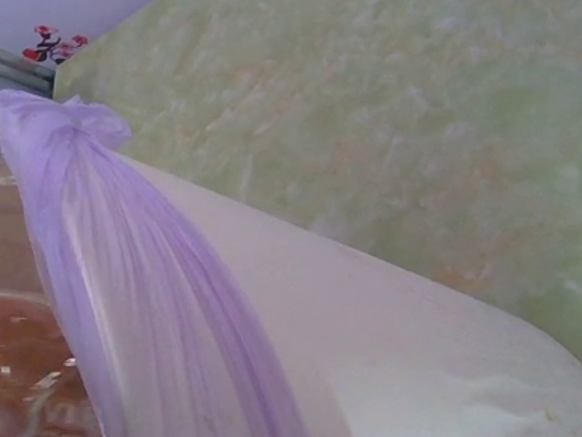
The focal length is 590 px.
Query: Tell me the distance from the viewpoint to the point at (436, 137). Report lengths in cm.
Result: about 39.6 cm
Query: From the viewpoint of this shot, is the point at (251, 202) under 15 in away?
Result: no
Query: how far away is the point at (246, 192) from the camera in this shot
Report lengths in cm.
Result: about 50.9 cm
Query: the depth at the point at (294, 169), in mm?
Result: about 475 mm
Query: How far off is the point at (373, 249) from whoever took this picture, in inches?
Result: about 16.1 in
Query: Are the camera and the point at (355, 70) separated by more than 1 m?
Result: no
